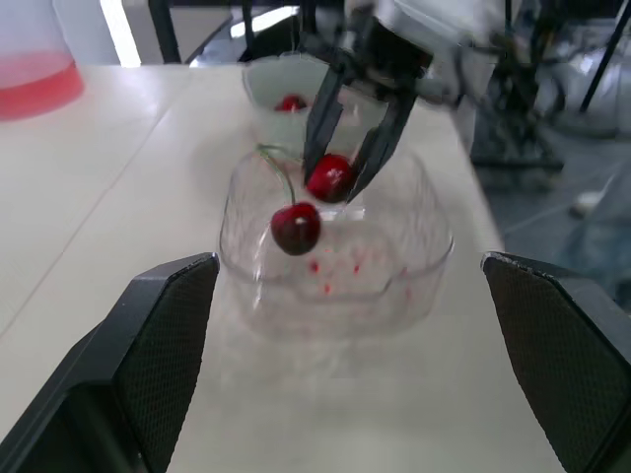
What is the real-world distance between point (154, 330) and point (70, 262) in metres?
0.325

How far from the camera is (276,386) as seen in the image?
245mm

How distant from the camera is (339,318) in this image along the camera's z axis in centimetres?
28.1

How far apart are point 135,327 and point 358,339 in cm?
22.2

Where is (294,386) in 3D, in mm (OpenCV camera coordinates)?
(-14, 95, 245)

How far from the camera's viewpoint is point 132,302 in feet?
0.224

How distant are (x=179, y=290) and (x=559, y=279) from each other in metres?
0.073

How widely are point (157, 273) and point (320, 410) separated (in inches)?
7.35

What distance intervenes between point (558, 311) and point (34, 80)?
2.210 feet

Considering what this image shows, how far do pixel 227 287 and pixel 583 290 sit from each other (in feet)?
0.850

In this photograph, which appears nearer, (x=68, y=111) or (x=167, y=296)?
(x=167, y=296)

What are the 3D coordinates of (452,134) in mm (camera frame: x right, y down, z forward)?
(169, -128, 483)

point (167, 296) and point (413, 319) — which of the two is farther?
point (413, 319)

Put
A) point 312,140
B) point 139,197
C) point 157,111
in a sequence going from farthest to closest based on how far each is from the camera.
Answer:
point 157,111, point 139,197, point 312,140

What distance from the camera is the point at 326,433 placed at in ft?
0.732

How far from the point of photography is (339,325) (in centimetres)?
27.7

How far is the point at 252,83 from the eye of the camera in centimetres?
47.3

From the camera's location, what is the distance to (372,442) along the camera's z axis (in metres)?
0.218

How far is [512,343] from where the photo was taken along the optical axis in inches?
3.42

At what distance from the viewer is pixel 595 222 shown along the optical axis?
1.002 m

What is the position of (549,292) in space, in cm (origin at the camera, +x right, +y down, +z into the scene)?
(4.5, 1.1, 7.4)

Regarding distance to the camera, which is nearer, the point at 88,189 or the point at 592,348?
the point at 592,348

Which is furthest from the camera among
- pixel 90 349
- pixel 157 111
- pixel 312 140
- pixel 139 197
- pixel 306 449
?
pixel 157 111
